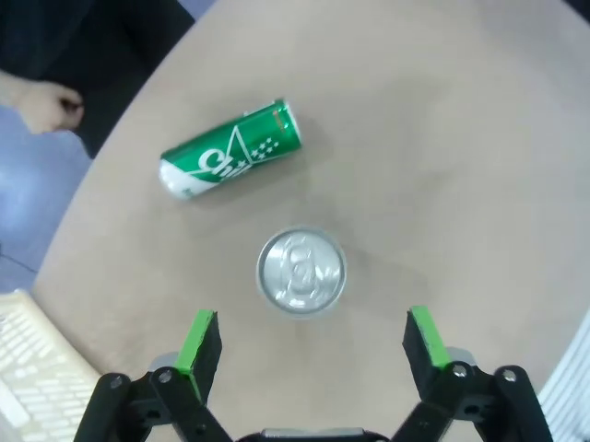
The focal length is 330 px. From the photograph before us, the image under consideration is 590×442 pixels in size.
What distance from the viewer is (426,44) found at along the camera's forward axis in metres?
0.325

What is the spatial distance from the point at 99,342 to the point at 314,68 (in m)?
0.401

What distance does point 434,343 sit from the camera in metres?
0.107

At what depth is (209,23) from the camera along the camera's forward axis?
0.350 metres

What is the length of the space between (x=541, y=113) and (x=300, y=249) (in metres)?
0.348

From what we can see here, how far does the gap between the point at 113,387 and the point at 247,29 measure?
0.384m

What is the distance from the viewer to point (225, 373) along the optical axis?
32.1cm

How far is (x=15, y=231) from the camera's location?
4.295 feet

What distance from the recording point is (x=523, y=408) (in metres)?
0.067

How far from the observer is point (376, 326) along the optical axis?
31.1 cm

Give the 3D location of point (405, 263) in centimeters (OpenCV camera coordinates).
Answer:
(10.8, 3.6, 31.2)

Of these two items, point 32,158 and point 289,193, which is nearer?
point 289,193

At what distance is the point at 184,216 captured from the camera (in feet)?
1.101

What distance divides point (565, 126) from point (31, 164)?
195.9 cm

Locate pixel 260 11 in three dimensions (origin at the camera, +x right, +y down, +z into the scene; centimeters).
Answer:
(-4.1, -26.0, 34.5)

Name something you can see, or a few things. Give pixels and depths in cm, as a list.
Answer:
- table (442,137): 31.6 cm

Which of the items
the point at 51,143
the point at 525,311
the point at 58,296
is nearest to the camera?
the point at 525,311

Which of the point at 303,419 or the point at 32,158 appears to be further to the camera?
the point at 32,158
